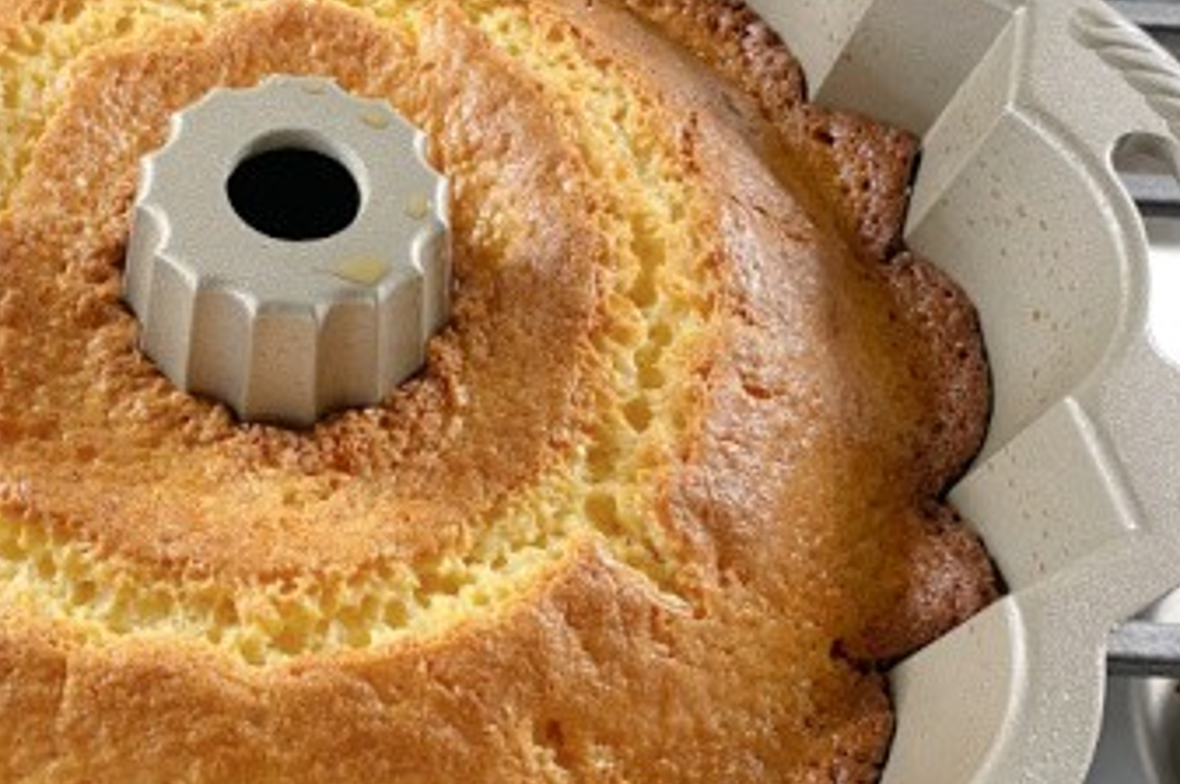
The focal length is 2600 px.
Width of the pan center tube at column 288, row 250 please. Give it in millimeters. My estimate is 50 mm.
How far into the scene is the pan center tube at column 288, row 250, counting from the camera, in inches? Its depth is about 15.6 in.
